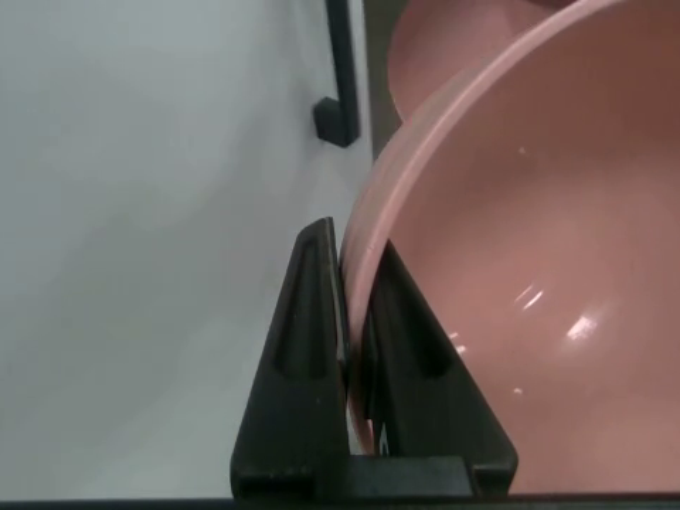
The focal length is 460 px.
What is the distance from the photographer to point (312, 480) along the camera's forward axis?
0.196ft

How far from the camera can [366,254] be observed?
8.7cm

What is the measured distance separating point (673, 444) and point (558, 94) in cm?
11.1

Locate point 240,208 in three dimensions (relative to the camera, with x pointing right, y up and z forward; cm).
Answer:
(-4.6, 2.1, 20.7)

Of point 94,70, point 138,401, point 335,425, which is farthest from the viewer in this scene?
point 138,401

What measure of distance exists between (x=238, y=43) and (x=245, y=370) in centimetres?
19.1

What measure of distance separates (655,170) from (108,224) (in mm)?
178

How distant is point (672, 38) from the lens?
11.4 centimetres

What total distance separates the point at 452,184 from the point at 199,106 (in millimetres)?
93

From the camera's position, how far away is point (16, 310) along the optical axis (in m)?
0.146

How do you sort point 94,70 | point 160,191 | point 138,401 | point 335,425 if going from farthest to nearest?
point 138,401 → point 160,191 → point 94,70 → point 335,425

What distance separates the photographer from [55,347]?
0.165 meters

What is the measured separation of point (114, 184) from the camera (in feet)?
0.499

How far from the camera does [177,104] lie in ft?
0.513

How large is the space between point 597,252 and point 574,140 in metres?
0.041

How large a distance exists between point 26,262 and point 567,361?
18.2 cm

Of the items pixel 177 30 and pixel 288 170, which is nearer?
pixel 177 30

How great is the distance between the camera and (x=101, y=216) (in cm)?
15.4

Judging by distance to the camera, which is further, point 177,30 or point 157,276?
point 157,276

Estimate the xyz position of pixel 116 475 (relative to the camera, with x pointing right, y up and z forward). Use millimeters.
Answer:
(-119, -117, 234)

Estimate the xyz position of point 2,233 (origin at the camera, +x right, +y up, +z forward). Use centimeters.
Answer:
(-10.2, 0.7, 13.0)

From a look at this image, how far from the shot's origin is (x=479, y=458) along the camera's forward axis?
0.211 ft

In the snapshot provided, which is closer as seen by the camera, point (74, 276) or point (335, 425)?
point (335, 425)
